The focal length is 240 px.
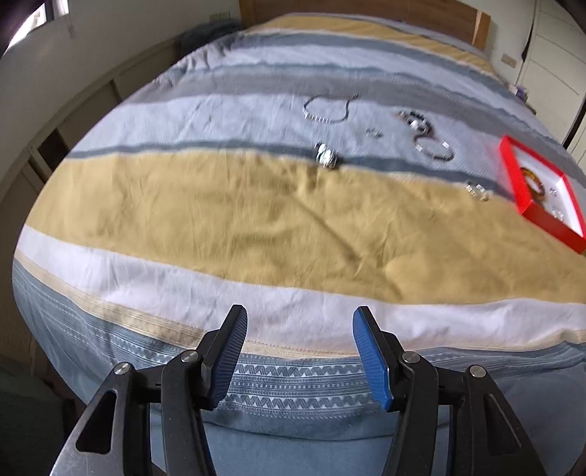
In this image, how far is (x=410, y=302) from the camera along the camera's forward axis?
188 mm

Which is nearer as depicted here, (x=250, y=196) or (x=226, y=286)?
(x=226, y=286)

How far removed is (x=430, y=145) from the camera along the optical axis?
30.7cm

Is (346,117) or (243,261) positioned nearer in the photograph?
(243,261)

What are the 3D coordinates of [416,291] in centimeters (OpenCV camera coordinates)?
(11.1, 4.8, 19.1)

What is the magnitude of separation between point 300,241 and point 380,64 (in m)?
0.674

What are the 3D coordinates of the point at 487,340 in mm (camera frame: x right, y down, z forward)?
(180, 93, 151)

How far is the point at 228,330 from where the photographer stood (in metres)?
0.090

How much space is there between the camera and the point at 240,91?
0.428 m

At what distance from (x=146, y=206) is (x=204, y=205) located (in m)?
0.083

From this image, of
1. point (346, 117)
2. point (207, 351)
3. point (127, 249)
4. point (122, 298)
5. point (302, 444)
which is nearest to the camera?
point (207, 351)

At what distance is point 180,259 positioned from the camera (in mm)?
216

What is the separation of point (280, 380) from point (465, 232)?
0.792 feet

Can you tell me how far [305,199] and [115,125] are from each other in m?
0.489

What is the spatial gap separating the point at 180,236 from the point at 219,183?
3.01 inches

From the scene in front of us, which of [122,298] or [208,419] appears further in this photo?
[122,298]

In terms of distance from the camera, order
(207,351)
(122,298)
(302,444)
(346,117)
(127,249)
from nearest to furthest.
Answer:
(207,351), (302,444), (122,298), (127,249), (346,117)

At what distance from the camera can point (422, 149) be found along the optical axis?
0.300 metres

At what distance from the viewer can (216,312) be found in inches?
7.34

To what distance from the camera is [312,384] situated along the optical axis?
0.469 ft

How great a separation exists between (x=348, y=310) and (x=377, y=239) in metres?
0.077

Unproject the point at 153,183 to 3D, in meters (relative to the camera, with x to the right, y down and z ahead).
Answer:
(-0.183, -0.074, 0.271)

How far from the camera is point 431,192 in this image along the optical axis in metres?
0.255
